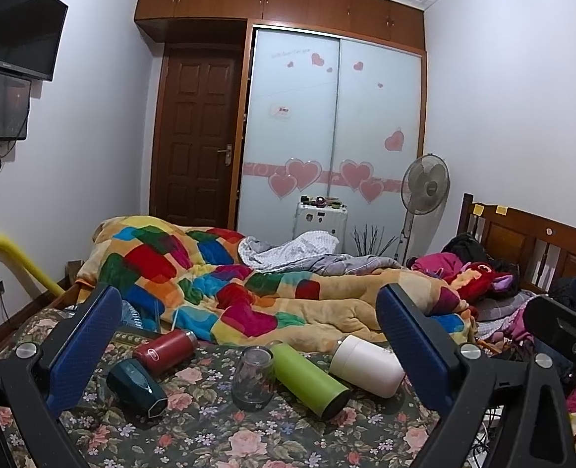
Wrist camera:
The straight-line distance between the dark green cup @ column 137, row 388 and the white flask @ column 368, row 365 is 0.372 m.
The straight-line distance between the red flask @ column 165, row 350 and the green flask @ column 309, row 380 is 0.251 m.
The straight-line distance between the spot at column 292, row 304 and the spot at column 412, row 425 is 0.582 m.
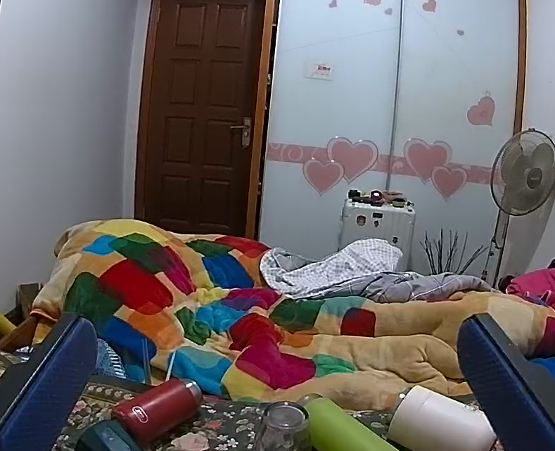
The straight-line distance between the red flask @ column 157, row 406 and the lime green bottle @ column 361, row 448 is 0.254 m.
The straight-line distance between the spot at column 36, row 6 and the white cup @ column 442, row 427 is 2.066 m.
The straight-line distance between the spot at column 423, row 136 and the spot at column 506, row 122 is 0.543 m.
